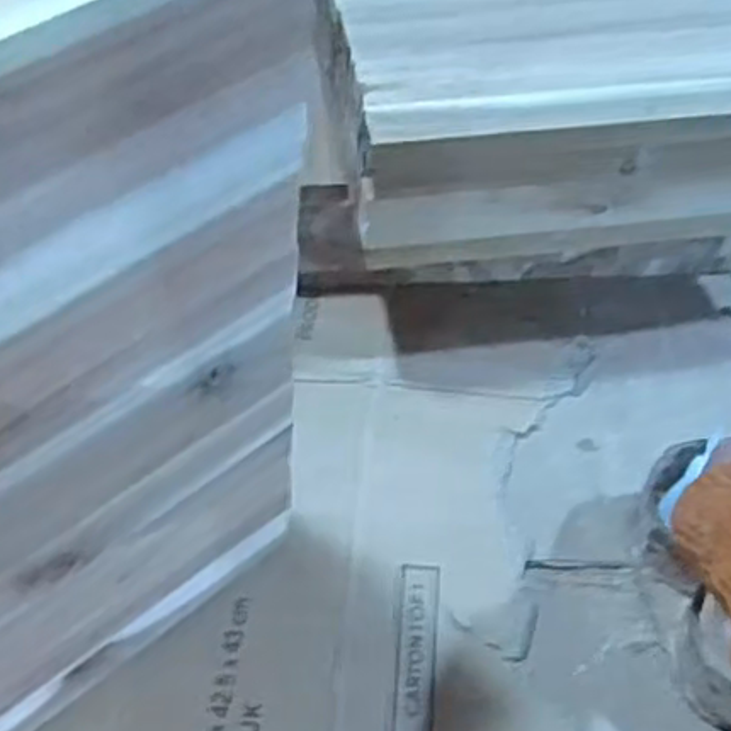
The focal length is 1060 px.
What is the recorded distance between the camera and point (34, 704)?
54.5cm

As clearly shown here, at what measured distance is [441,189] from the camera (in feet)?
2.032

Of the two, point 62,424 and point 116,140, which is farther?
point 62,424

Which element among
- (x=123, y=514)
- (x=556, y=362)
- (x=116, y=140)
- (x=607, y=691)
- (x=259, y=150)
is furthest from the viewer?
(x=556, y=362)

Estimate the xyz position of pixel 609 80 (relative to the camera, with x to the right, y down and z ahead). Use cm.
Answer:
(14.2, -16.5, 62.6)

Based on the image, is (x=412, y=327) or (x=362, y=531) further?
(x=412, y=327)

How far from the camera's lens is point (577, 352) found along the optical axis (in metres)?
0.745

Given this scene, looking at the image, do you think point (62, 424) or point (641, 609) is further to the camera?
point (641, 609)

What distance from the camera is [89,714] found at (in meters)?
0.575

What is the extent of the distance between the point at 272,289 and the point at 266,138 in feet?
0.263

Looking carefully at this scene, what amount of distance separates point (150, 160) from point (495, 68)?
0.337 m

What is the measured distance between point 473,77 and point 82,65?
1.184 feet

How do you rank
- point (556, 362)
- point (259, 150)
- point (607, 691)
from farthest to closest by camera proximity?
point (556, 362) > point (607, 691) > point (259, 150)

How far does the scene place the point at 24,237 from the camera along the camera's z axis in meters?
0.328

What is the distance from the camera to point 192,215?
0.378m

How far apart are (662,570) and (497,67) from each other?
31.5 centimetres

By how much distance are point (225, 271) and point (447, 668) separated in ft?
0.961

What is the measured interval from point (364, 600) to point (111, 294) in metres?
0.308

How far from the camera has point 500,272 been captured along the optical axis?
787mm

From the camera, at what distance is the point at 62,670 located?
0.545 metres

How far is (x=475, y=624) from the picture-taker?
0.611 metres

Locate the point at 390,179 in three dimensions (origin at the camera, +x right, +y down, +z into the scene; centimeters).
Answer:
(1.4, -10.5, 60.9)

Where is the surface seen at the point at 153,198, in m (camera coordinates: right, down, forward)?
(-0.070, -0.055, 0.357)
